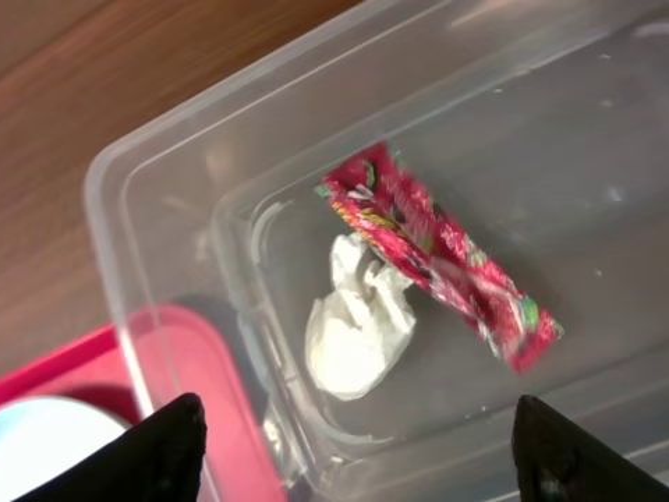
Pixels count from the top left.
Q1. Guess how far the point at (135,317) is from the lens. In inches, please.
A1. 7

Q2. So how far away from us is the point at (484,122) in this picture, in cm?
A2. 25

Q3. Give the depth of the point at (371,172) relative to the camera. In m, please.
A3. 0.25

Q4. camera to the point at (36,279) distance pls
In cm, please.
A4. 32

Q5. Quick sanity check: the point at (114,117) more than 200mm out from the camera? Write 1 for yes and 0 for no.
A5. 1

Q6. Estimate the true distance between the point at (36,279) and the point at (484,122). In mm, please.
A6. 311

